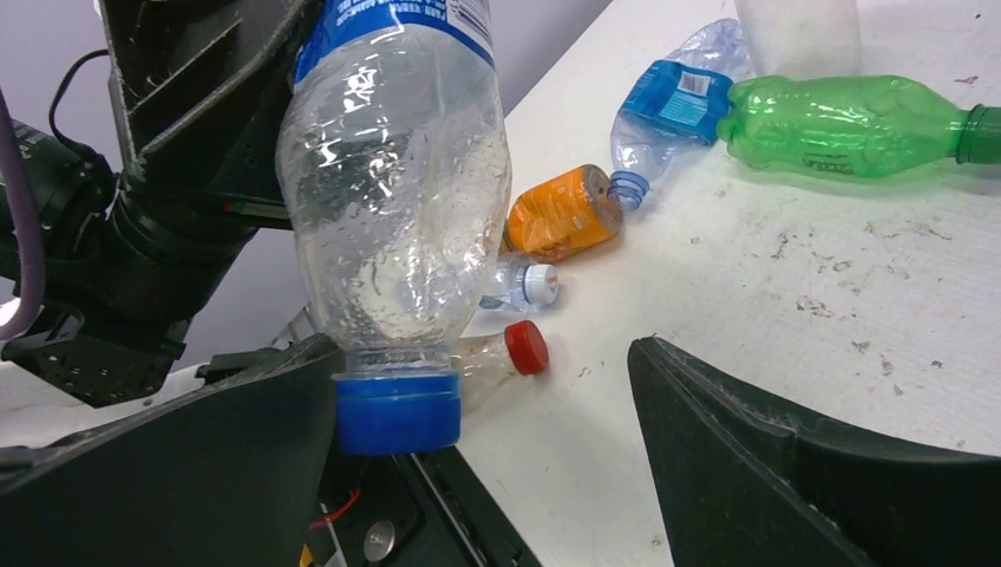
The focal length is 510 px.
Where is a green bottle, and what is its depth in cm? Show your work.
Location: (856, 126)
Edge pixels: (859, 77), (859, 177)
Span in the image = 177 - 77 = 100 px
True span ≈ 6.2 cm
Distance from the camera = focal length × true span / span in the image = 510 × 6.2 / 100 = 31.6 cm
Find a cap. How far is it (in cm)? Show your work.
Location: (523, 336)
Edge pixels: (519, 323), (535, 373)
Span in the image = √((535 - 519)² + (373 - 323)²) = 52 px
True span ≈ 3.9 cm
Distance from the camera = focal length × true span / span in the image = 510 × 3.9 / 52 = 38.2 cm
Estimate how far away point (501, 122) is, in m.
0.130
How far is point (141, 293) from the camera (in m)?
0.241
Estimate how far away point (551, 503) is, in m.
0.330
